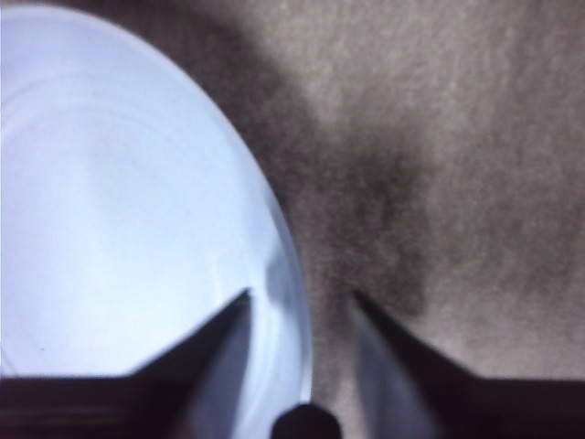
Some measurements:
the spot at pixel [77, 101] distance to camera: 6 inches
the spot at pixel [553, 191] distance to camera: 4 inches
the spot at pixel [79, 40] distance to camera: 5 inches
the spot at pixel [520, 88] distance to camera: 4 inches
